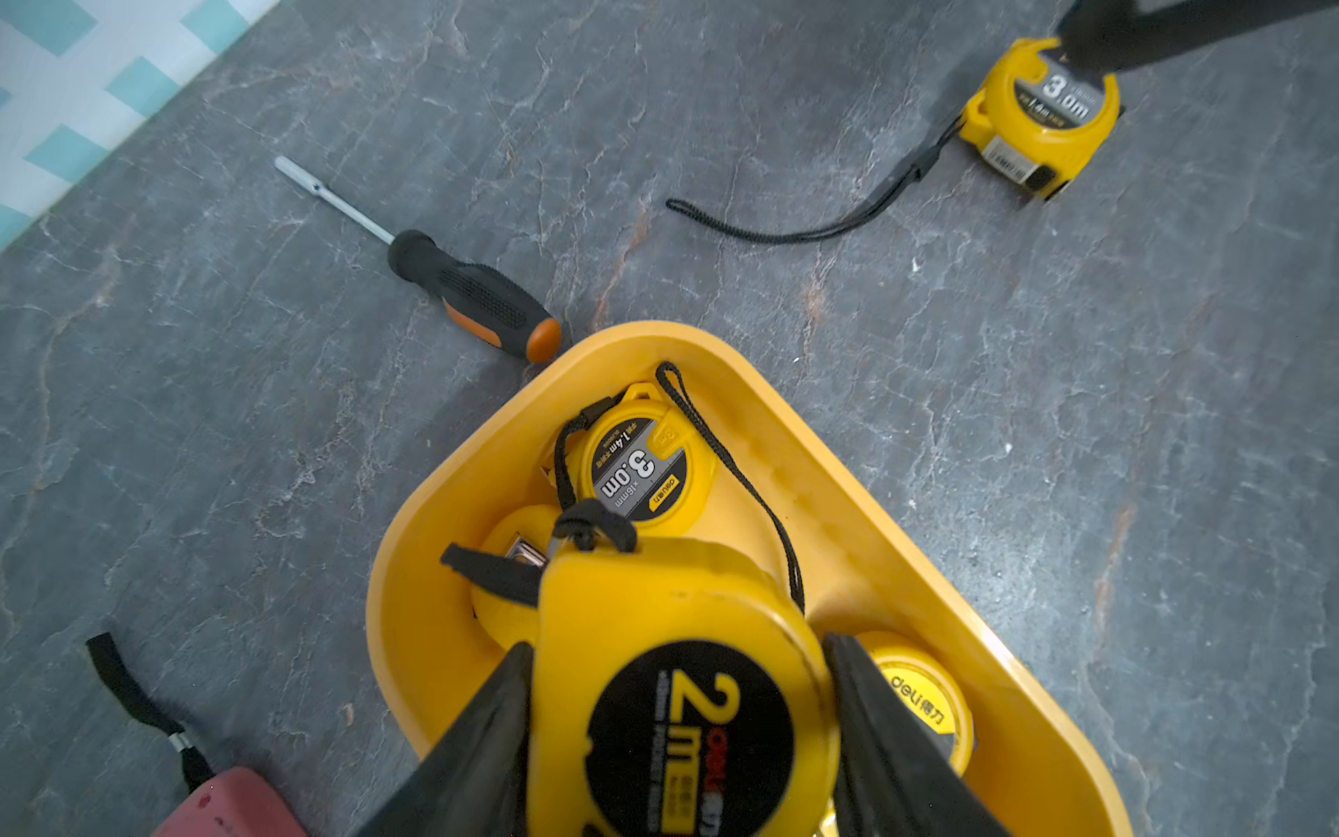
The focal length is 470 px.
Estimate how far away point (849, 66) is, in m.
0.26
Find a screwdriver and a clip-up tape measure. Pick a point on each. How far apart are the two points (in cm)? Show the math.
Screwdriver: at (490, 306), depth ≈ 21.5 cm
Clip-up tape measure: at (1039, 117), depth ≈ 21.8 cm
Difference in the image plane ≈ 26.8 cm
Depth difference = 21.8 − 21.5 = 0.3 cm
Straight-line distance = √(difference in the image plane² + depth difference²) = √(26.8² + 0.3²) = 26.8 cm
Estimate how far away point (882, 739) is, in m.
0.06
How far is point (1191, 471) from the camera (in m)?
0.21
